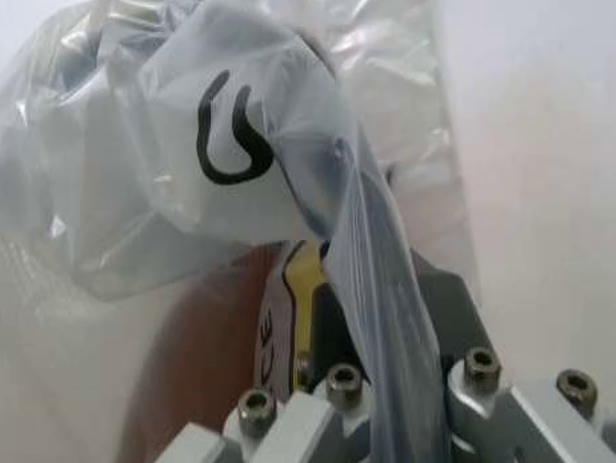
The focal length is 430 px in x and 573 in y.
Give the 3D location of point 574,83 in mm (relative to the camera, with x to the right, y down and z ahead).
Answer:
(209, -87, 332)

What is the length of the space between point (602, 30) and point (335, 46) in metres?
0.20

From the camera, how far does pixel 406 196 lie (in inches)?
14.10

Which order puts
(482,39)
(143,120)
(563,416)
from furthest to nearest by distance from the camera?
(482,39) > (143,120) > (563,416)

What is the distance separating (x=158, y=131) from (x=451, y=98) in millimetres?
292

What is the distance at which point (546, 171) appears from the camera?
34.8cm

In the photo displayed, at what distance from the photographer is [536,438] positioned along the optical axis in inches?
2.71

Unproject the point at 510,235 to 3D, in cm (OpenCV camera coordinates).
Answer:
(17.4, 0.3, 36.4)

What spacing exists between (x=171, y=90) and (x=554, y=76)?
32.6 cm

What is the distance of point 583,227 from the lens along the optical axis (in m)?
0.35

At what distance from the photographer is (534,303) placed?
14.54 inches

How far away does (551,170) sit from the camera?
0.35 metres

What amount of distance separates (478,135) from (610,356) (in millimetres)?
191

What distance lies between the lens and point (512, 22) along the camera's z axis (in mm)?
334

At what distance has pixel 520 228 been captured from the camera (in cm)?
36.1

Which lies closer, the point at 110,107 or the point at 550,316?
the point at 110,107

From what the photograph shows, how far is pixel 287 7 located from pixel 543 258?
10.46 inches

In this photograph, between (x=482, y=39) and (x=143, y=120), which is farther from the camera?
(x=482, y=39)

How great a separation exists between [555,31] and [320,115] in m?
0.31

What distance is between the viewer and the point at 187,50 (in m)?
0.11

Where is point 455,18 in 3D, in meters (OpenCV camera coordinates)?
(0.117, -0.127, 0.344)

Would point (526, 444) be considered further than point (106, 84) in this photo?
No

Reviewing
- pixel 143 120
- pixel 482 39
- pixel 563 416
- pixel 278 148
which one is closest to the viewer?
pixel 563 416
